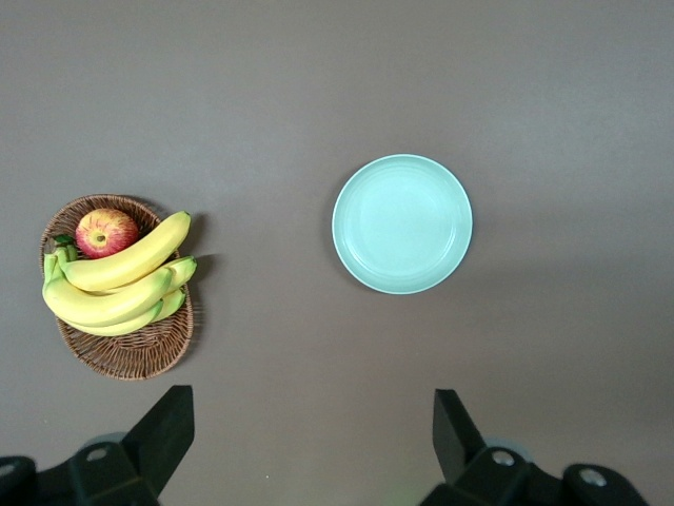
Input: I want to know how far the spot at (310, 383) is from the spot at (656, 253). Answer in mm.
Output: around 566 mm
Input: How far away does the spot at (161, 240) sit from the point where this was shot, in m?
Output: around 0.544 m
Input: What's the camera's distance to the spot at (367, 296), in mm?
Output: around 625 mm
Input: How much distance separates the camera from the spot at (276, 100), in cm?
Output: around 57.9 cm
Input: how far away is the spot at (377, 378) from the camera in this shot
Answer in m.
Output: around 0.647 m
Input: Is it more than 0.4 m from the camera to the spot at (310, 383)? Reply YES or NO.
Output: YES
